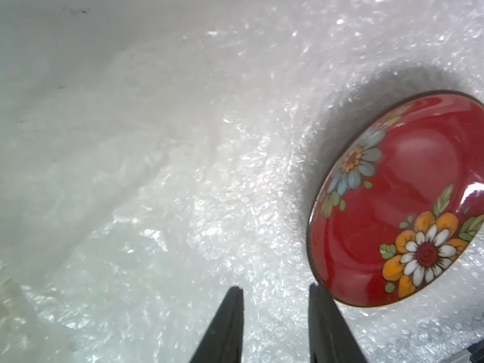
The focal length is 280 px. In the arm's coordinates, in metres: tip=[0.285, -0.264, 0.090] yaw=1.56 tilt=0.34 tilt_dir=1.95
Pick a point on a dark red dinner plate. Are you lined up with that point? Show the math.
Dark red dinner plate: pixel (407, 199)
Spot straight below the gripper: (239, 190)
Error right in the image ≈ 0.120 m
Error up in the image ≈ -0.026 m
Image right, in the arm's axes = (cos(yaw), sin(yaw)) = (cos(1.56), sin(1.56)) = (0.011, 1.000)
Image up, in the arm's axes = (-sin(yaw), cos(yaw)) = (-1.000, 0.011)
Move = error right × image right + error up × image up = 0.120 × (0.011, 1.000) + (-0.026) × (-1.000, 0.011) = (0.027, 0.120) m
Goal = tip + move = (0.285, -0.264) + (0.027, 0.120) = (0.312, -0.144) m
Distance to move = √(0.027² + 0.120²) = 0.123 m
Lined up (within 0.02 m)? 0.123 ≥ 0.02, so no
